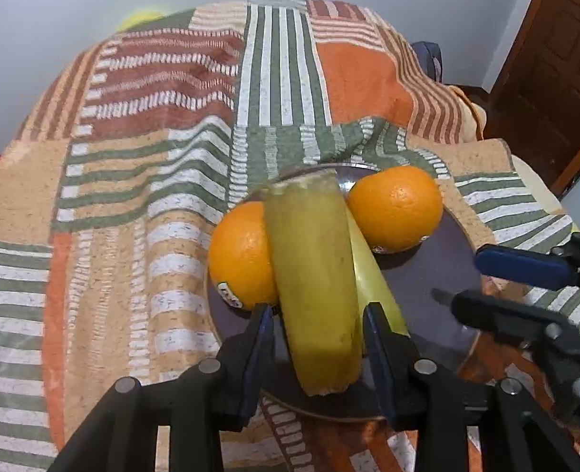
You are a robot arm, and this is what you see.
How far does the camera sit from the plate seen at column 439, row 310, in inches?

6.9 in

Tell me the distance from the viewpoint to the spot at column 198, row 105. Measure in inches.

11.0 in

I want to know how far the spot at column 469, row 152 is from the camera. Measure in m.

0.271 m

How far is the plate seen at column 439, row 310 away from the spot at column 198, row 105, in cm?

29.3 cm

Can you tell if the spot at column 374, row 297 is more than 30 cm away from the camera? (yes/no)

no

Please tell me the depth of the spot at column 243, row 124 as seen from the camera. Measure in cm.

29.1 cm

